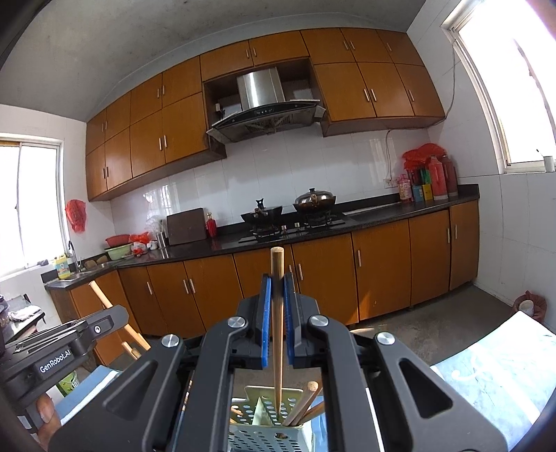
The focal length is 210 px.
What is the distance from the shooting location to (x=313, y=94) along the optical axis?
65.13 inches

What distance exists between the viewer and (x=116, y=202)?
2.032m

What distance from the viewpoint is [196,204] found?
1920 millimetres

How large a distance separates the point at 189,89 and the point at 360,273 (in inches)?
75.69

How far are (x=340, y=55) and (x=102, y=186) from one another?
8.251ft

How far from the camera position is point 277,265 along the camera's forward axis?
11.7cm

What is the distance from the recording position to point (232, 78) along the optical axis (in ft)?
4.780

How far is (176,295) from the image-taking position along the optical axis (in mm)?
1423

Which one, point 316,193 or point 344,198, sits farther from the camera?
point 344,198

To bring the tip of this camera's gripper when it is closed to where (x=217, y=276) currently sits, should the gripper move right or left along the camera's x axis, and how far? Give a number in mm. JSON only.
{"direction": "left", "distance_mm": 408}

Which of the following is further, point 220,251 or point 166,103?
point 166,103

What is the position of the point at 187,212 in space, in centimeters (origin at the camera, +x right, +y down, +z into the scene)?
(-84.8, -12.3, 188.1)

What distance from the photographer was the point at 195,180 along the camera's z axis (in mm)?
1898

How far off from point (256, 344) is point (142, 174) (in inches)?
76.75

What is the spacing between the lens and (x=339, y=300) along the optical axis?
1323mm

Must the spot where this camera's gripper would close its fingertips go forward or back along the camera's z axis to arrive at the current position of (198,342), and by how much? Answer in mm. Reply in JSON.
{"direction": "back", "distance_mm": 55}

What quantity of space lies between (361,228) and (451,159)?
1213mm

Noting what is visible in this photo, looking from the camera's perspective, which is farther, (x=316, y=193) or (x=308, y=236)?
(x=316, y=193)

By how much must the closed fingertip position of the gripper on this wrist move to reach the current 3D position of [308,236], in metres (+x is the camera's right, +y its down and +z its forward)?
(0.183, 0.030, 1.150)

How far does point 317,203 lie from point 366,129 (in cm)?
87.1

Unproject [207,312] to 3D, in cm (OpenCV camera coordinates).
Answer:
(-50.9, 62.7, 141.6)

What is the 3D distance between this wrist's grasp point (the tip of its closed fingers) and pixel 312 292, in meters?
1.281

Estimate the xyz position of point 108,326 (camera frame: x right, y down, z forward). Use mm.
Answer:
(-126, 75, 109)

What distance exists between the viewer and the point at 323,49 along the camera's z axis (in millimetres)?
1286

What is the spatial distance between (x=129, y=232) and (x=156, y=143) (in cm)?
116.6
